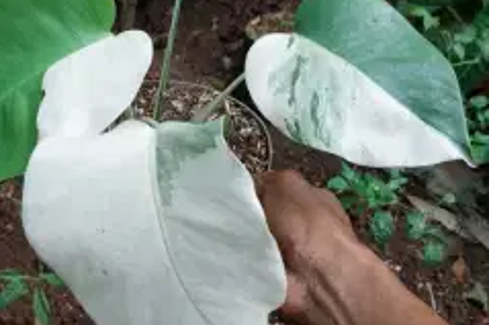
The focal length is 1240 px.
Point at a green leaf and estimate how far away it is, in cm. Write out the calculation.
Position in the image: (359, 82)
Endpoints: (260, 37), (467, 137)
Size in the image = √((467 − 260)² + (137 − 37)²) = 230 px
Physical size ≈ 14.3 cm
Depth = focal length × physical size / size in the image = 1240 × 14.3 / 230 = 77.1 cm
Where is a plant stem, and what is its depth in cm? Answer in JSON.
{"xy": [174, 19], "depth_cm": 84.2}
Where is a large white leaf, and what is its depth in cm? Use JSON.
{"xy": [162, 250], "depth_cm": 66.5}
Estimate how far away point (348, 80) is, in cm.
77.3
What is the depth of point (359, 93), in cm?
76.4
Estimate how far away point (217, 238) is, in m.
0.673
